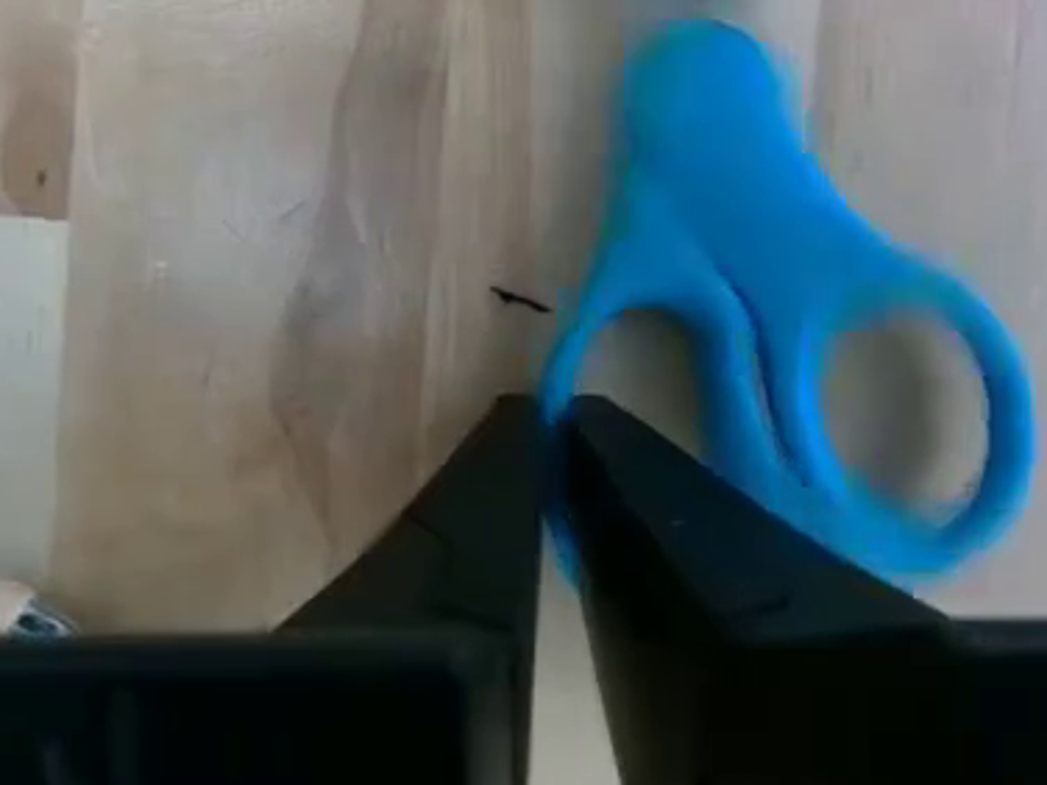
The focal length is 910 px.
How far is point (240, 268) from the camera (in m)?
0.097
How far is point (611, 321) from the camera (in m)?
0.100
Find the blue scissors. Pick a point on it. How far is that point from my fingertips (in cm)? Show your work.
Where the fingertips would meet: pixel (573, 444), depth: about 10.9 cm
Blue scissors: pixel (797, 327), depth: about 9.5 cm
Ahead = object depth - fingertip depth = 9.5 - 10.9 = -1.4 cm
Right of the fingertips: about 2.2 cm
Down from the fingertips: about -1.5 cm
Straight-line distance = sqrt(ahead^2 + right^2 + down^2) = sqrt((-1.4)^2 + 2.2^2 + (-1.5)^2) = 3.0 cm
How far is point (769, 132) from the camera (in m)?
0.093
